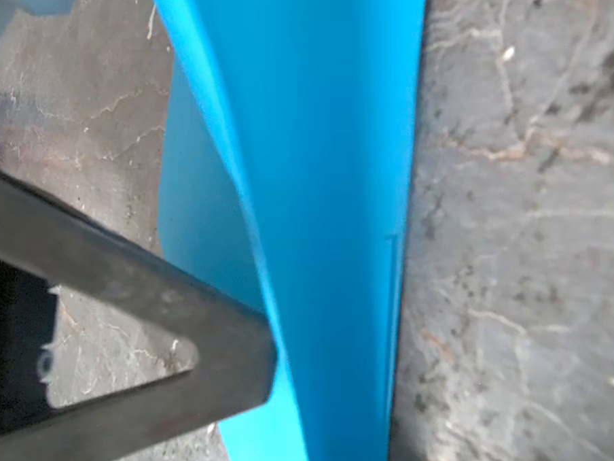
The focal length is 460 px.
In this image, which is closer: the spot at pixel [240, 428] or the spot at pixel [590, 154]?
[A] the spot at pixel [590, 154]
[B] the spot at pixel [240, 428]
=> [A]
6 in: is the spot at pixel [145, 415] farther than that from the camera?
[A] No
[B] Yes
=> [A]
Find the distance between the spot at pixel [475, 15] and the camera.
[A] 2 in
[B] 10 in
[C] 3 in
[D] 6 in
=> [C]
Depth reading at the spot at pixel [468, 459]?
[A] 3 in
[B] 5 in
=> [A]
The spot at pixel [590, 154] from the spot at pixel [240, 428], distance?
[A] 4 in
[B] 1 in
[C] 2 in
[D] 3 in
=> [A]
The spot at pixel [468, 459] to the spot at pixel [475, 15], how far?
[A] 1 in
[B] 5 in
[C] 2 in
[D] 3 in
=> [D]
